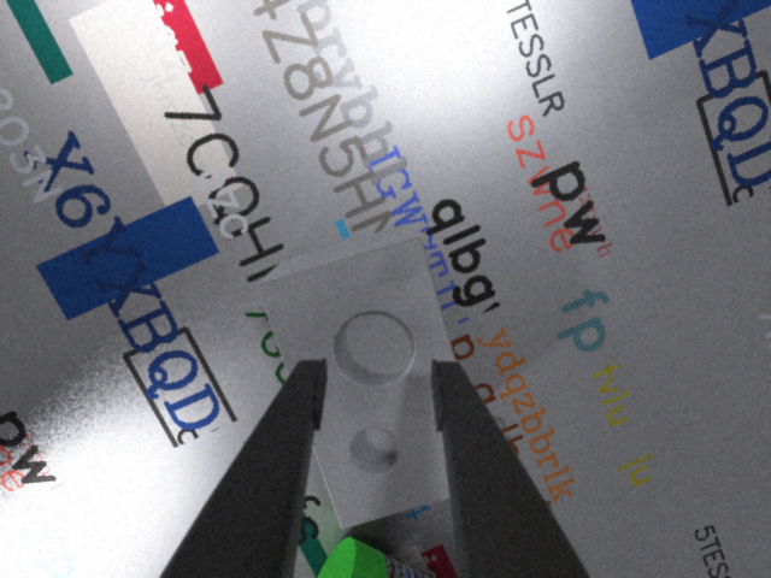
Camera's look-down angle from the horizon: 79 deg
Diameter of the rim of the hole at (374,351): 1 inch
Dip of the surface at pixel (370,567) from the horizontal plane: 79 deg
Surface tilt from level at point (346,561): 90 deg
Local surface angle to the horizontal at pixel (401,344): 0 deg
